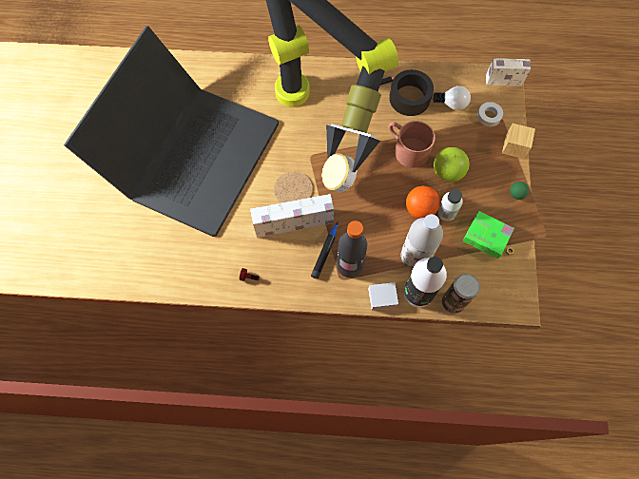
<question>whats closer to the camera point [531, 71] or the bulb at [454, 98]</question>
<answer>the bulb at [454, 98]</answer>
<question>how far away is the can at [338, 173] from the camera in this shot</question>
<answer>around 1.32 m</answer>
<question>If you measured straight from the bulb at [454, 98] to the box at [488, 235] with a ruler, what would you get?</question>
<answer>around 0.36 m</answer>
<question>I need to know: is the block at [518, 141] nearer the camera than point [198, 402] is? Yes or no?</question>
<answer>no</answer>
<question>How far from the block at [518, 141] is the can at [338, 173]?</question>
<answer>around 0.44 m</answer>
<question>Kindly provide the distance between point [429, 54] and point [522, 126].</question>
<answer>around 1.00 m</answer>
